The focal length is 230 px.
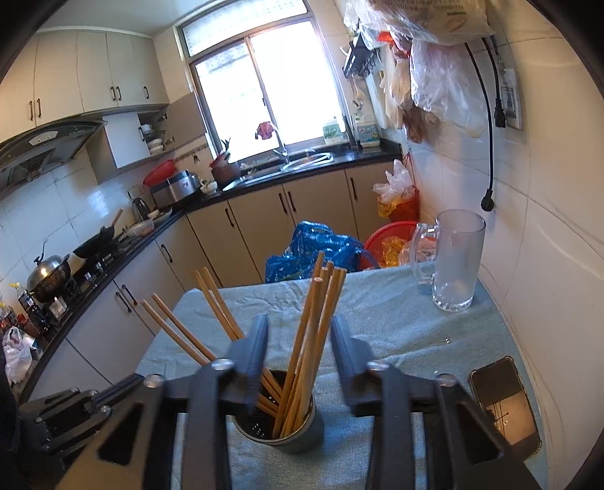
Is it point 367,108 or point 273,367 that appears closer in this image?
point 273,367

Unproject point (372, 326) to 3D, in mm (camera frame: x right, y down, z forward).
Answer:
(120, 108, 353)

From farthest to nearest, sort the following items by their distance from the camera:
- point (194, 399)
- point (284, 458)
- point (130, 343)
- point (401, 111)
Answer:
point (130, 343) → point (401, 111) → point (284, 458) → point (194, 399)

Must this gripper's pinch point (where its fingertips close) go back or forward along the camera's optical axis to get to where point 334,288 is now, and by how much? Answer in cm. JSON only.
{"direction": "forward", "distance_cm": 2.1}

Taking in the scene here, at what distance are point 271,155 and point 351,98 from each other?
79.9cm

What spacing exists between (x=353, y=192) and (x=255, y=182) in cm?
59.8

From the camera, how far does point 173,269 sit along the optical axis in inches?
51.16

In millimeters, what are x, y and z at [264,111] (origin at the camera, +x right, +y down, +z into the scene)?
(-273, -1219, 1601)

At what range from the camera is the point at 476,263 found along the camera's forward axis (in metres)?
0.271

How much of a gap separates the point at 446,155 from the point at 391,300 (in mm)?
552

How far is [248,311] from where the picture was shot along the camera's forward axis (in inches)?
18.42

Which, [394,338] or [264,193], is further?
[264,193]

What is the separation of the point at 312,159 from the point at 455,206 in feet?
3.460

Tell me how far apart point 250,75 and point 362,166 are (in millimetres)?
1275

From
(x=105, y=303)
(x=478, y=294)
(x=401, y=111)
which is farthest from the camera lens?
(x=105, y=303)

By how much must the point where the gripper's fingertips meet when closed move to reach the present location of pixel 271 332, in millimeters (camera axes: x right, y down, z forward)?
(-49, 93, 274)

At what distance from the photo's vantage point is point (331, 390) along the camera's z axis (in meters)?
0.279

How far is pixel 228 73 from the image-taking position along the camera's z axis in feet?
4.689

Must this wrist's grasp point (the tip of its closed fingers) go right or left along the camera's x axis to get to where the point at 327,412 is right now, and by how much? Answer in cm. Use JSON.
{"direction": "right", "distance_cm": 3.7}

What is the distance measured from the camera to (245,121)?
5.455ft

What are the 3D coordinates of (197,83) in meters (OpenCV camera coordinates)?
(-0.883, -1.558, 1.447)

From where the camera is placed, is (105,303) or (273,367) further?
(105,303)

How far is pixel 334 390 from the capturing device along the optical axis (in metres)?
0.278

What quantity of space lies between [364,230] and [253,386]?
1.391 metres

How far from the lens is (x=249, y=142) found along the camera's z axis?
69.10 inches

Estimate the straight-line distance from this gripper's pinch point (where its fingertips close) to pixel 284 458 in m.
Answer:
0.222

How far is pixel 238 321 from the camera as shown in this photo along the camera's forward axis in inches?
17.65
